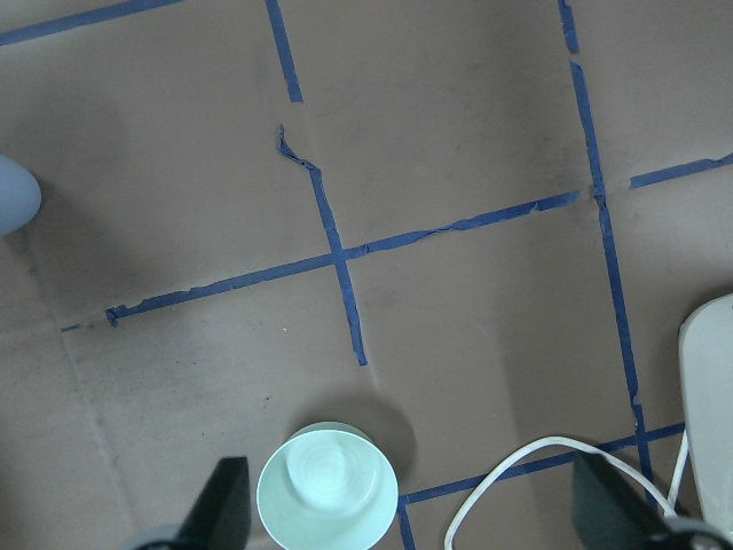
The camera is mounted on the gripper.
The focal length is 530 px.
[INFO] true distance point (495, 346) to point (616, 401): 12.9 cm
[INFO] depth at point (616, 401): 49.3 cm
[INFO] camera-to-point (570, 86) distance: 45.0 cm
[INFO] point (362, 408) observed depth: 48.2 cm
[INFO] depth at point (512, 462): 49.3 cm
[INFO] point (80, 344) observed depth: 46.1 cm
[INFO] point (495, 346) depth value: 48.0 cm
